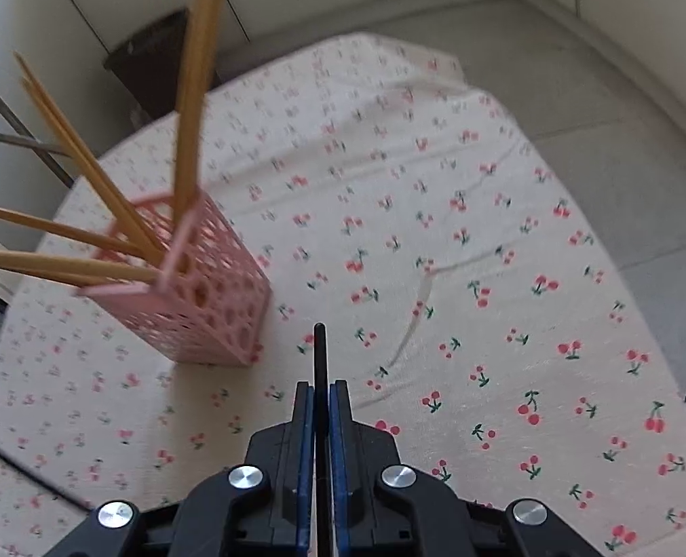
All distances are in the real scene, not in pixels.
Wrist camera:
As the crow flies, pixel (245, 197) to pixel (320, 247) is 4.2 inches.
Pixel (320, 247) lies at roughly 12.2 inches from the camera.
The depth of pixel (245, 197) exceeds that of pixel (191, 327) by 5.6 inches.
